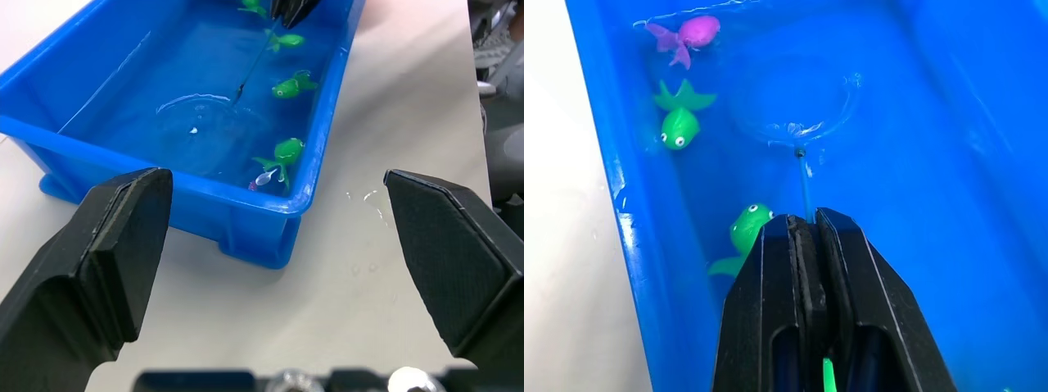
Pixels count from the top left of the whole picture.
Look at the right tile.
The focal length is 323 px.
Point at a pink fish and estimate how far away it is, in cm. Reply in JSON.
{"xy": [692, 34], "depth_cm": 18.4}
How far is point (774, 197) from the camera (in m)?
0.160
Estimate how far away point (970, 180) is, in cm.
17.0
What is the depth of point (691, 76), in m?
0.183
